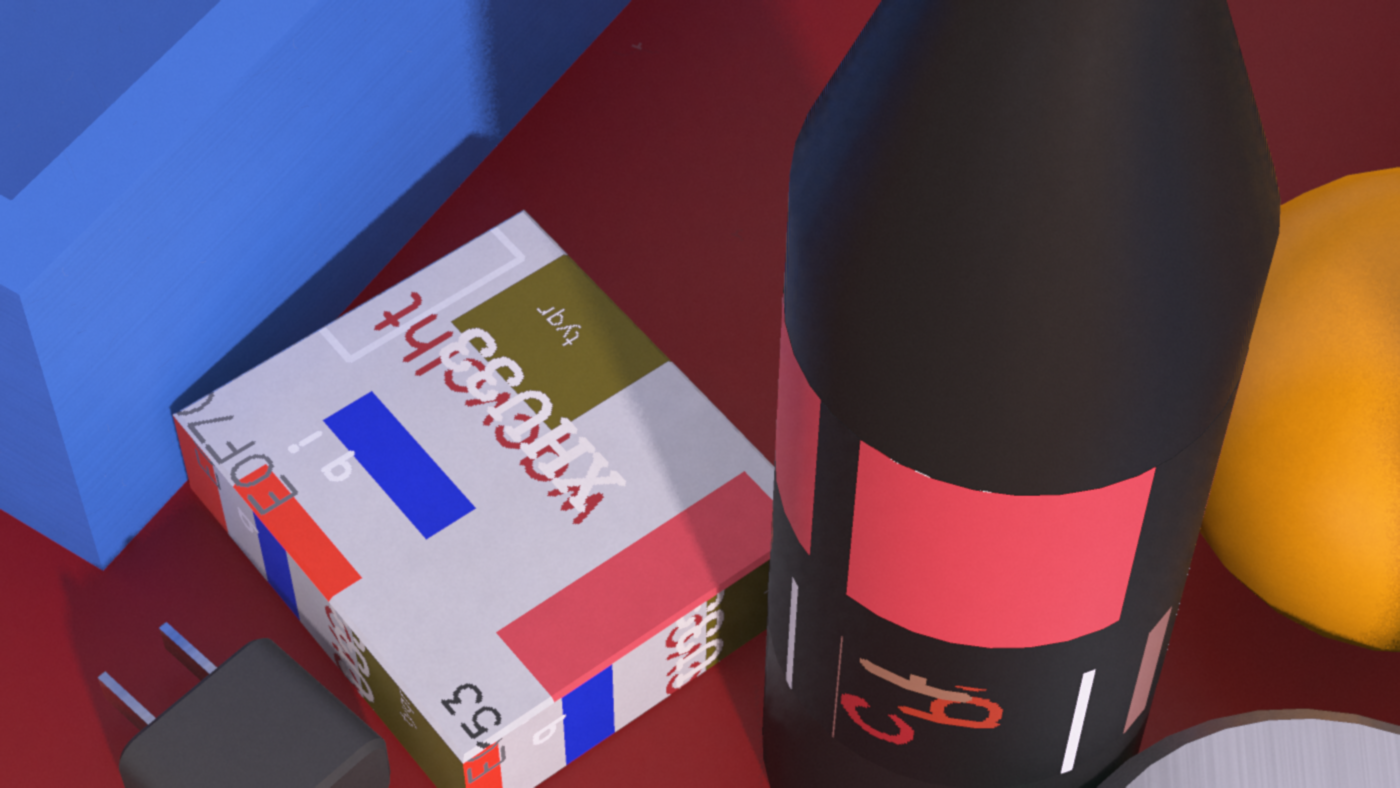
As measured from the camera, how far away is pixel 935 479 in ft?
1.14

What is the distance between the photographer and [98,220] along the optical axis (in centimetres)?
42.3

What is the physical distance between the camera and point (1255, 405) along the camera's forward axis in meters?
0.43

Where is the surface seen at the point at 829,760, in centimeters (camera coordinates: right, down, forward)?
(1.9, 5.4, 41.6)

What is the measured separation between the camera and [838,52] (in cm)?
54.5

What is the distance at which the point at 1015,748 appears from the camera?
39.6 cm

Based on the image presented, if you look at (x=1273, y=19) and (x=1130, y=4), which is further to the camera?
(x=1273, y=19)

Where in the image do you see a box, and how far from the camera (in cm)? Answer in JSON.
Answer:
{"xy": [493, 508], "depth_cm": 45.4}

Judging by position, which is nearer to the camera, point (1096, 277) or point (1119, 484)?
point (1096, 277)

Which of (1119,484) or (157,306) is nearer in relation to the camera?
(1119,484)

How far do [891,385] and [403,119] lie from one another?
179 millimetres

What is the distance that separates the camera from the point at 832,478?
0.36 metres

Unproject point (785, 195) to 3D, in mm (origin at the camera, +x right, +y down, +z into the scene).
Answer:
(16, -37, 524)

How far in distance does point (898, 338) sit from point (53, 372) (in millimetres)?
159

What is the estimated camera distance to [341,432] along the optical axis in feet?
1.52

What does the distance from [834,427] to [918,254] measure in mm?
38

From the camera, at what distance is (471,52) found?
50.4 cm

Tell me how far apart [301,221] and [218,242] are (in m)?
0.02
